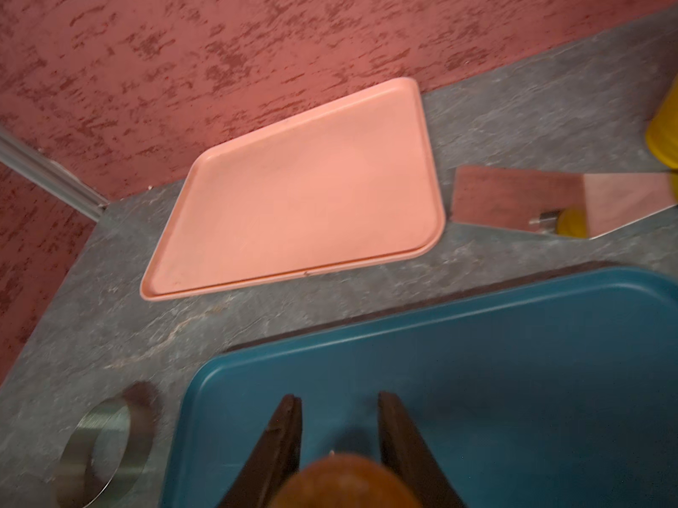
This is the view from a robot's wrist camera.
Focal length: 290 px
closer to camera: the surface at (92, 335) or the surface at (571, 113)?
The surface at (571, 113).
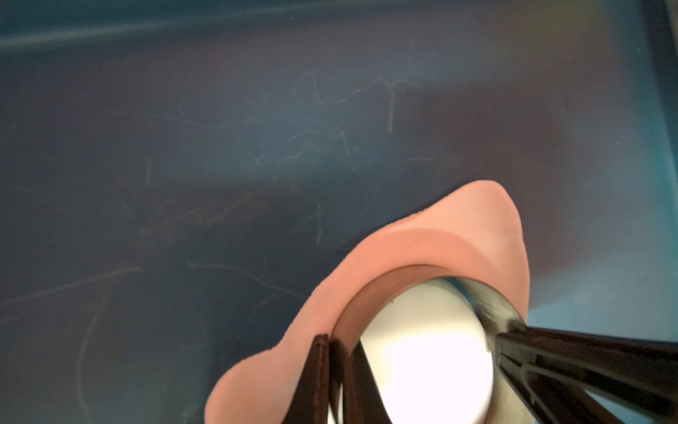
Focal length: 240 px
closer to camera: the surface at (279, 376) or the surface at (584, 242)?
The surface at (279, 376).
